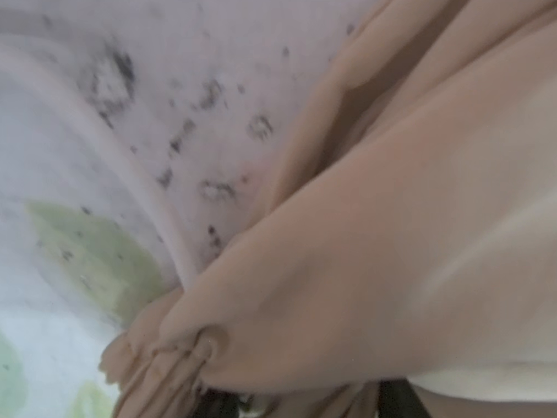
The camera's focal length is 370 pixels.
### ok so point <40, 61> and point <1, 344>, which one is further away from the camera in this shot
point <1, 344>

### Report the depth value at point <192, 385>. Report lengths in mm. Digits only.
90

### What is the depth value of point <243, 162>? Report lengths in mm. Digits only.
97

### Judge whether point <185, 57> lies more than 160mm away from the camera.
No

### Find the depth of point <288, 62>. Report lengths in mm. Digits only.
87

